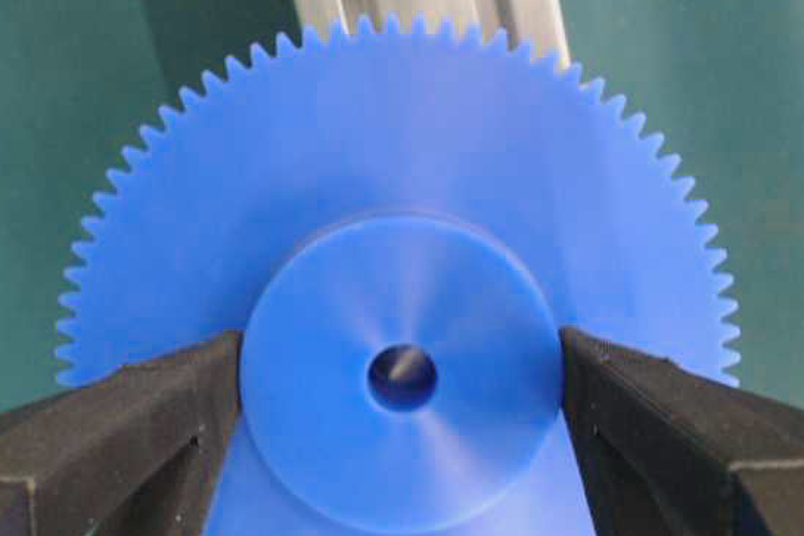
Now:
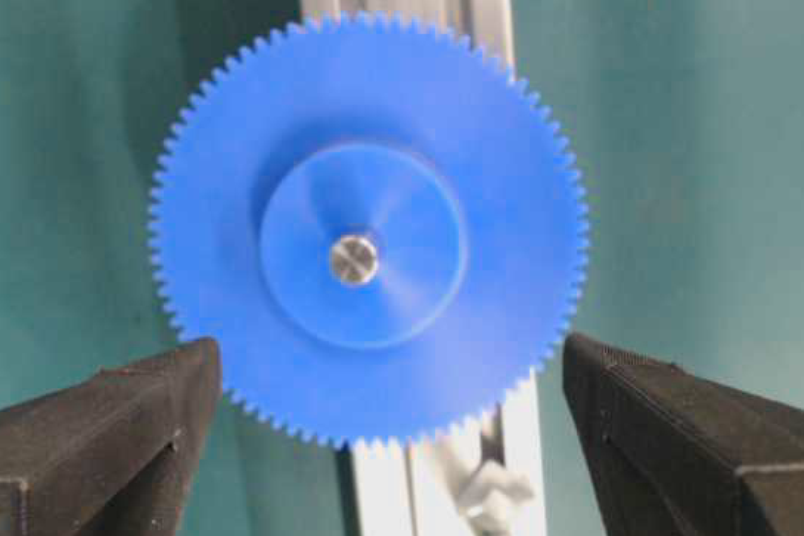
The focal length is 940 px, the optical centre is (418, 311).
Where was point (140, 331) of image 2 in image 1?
hidden
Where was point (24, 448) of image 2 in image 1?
on the gripper
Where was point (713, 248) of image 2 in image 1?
out of view
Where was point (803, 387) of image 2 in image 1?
out of view
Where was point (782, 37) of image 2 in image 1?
out of view
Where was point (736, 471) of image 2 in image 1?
on the gripper
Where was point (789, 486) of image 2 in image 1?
on the gripper
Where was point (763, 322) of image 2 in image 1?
out of view
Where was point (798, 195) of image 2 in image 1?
out of view
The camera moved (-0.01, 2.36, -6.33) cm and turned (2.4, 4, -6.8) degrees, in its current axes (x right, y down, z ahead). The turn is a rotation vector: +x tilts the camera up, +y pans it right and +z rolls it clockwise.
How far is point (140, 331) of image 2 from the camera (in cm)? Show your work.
Match in image 1: hidden, so can't triangulate
Estimated depth ≈ 34.0 cm
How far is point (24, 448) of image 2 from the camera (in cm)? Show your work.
Match in image 1: it moves with the camera, so can't triangulate
Estimated depth ≈ 10.9 cm
